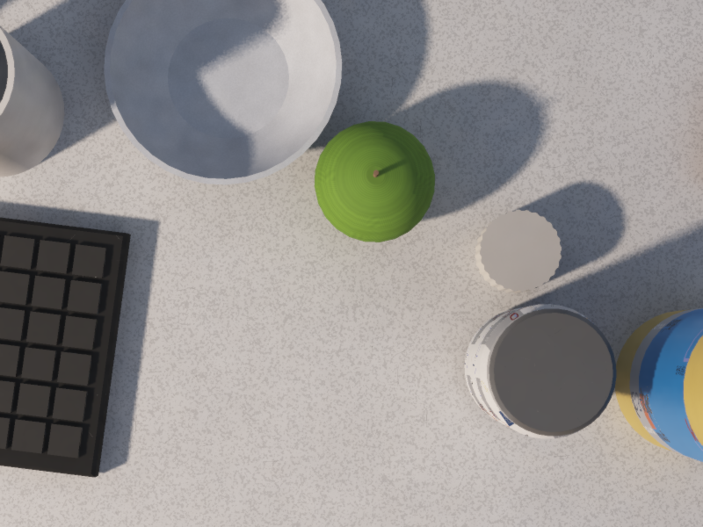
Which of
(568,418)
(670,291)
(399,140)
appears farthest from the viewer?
(670,291)

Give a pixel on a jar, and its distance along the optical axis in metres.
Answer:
(541, 370), 0.615 metres

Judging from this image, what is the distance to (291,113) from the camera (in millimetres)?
723

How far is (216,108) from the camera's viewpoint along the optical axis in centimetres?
72.9

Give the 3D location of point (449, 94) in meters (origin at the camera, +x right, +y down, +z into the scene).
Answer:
(0.053, -0.092, 0.733)

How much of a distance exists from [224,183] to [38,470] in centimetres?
18.1

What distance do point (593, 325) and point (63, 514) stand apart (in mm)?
303

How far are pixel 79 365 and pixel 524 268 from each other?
238mm

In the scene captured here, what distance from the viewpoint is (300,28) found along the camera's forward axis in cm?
72.0

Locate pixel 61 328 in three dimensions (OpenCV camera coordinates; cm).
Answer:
(-15.3, 3.4, 71.2)

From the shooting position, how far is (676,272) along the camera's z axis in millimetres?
728

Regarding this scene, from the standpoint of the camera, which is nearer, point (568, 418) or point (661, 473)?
point (568, 418)

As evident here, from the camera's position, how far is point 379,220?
67.8 centimetres

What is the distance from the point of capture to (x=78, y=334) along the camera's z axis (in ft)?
2.32

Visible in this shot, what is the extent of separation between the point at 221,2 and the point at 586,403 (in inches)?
11.54

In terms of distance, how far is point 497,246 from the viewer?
0.70m

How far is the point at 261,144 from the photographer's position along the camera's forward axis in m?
0.72

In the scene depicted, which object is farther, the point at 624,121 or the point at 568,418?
the point at 624,121
